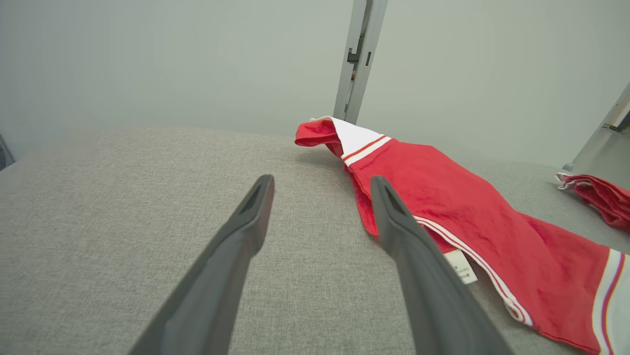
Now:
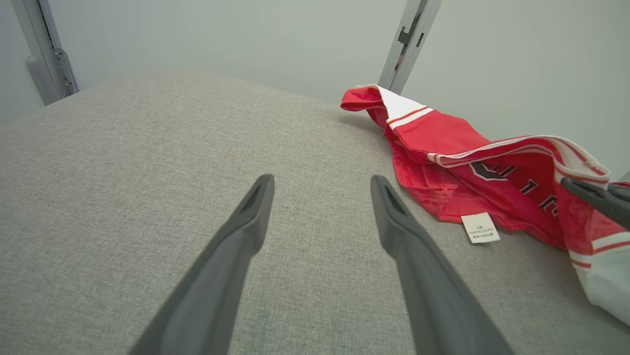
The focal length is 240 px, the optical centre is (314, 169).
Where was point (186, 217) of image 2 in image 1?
[114, 338]
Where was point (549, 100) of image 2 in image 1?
[498, 98]
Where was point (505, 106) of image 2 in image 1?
[459, 109]
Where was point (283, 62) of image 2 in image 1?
[235, 97]
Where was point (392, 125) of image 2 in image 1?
[347, 162]
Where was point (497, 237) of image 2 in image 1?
[474, 278]
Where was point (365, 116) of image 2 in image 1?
[324, 149]
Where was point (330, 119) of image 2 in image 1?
[285, 161]
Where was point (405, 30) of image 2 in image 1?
[353, 51]
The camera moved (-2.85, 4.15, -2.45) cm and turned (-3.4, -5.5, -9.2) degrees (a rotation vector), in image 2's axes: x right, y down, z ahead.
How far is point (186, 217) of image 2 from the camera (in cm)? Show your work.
In image 1: (114, 338)
Lens distortion: too large to triangulate
Depth ≈ 18.9 cm
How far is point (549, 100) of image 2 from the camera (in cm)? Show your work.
In image 1: (498, 98)
Lens distortion: too large to triangulate
Depth ≈ 68.9 cm
